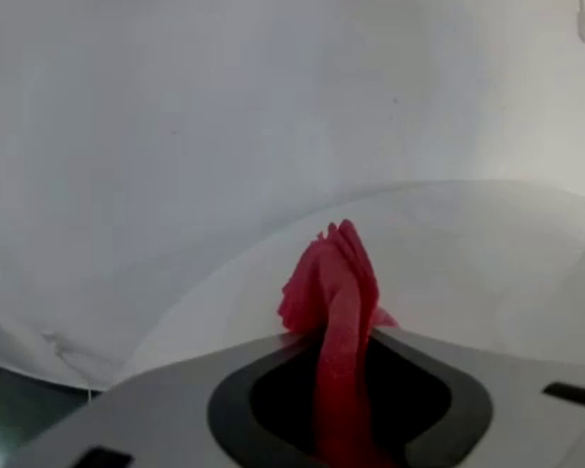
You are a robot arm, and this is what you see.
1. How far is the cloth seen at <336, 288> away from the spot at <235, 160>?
Approximately 26.4cm
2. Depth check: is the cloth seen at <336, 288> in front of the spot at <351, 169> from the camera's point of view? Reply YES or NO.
YES
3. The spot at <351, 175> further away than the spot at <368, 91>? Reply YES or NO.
YES
